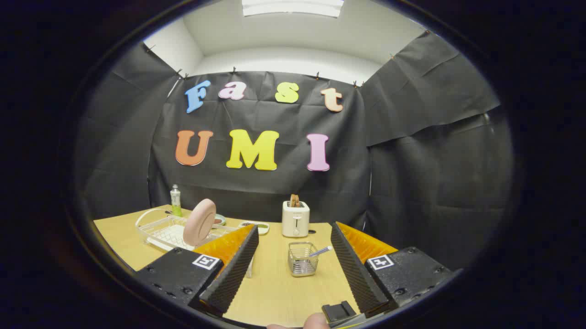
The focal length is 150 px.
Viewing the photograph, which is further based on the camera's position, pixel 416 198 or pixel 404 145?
pixel 404 145

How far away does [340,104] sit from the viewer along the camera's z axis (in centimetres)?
102.8

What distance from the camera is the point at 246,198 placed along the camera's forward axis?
0.86m

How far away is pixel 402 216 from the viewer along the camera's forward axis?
0.63 m

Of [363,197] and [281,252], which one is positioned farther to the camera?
[363,197]

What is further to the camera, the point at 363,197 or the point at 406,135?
the point at 363,197

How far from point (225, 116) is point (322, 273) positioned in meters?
1.11

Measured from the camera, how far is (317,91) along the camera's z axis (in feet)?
3.32

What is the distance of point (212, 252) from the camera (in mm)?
73

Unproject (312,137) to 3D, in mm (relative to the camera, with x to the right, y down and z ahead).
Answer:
(102, -240, 972)

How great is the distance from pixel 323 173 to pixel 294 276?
0.76 meters

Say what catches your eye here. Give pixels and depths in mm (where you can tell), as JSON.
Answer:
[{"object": "small flat white dish", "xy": [264, 230], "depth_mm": 623}, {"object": "cream toaster", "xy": [295, 219], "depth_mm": 598}, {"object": "round pink plate", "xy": [199, 222], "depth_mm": 329}, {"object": "blue handle", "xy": [320, 251], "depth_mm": 296}, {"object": "light wooden table", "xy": [274, 288]}, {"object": "white wire dish rack", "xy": [160, 229]}]

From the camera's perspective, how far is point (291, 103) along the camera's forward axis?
3.182ft

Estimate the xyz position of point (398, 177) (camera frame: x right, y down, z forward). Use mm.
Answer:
(589, 59, 710)

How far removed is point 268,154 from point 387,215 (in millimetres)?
877

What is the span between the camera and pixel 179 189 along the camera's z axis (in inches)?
30.68

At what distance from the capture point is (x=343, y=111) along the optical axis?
100.3cm

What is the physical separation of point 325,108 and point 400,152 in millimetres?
645
